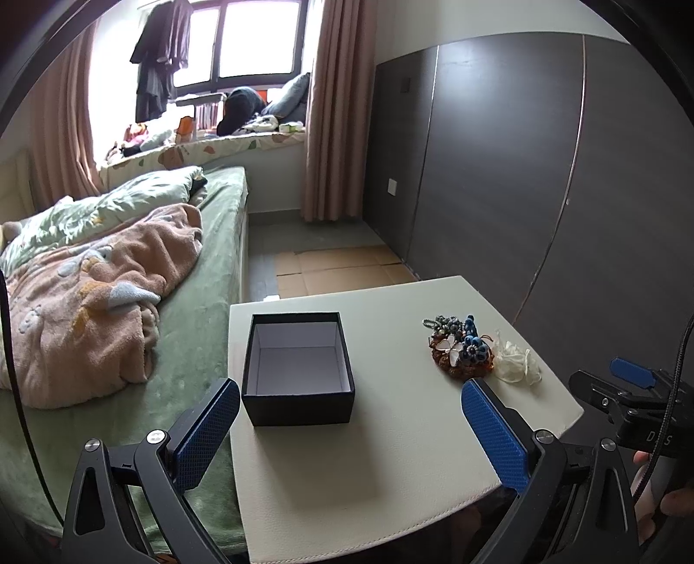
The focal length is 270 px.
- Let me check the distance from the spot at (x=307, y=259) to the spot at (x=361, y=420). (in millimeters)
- 1215 mm
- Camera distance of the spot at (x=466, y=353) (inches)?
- 12.2 in
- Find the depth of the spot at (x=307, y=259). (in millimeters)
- 1404 mm
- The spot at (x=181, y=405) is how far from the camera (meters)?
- 0.244 m
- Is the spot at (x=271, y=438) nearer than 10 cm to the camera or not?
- No
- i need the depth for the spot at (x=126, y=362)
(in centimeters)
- 23.9 cm
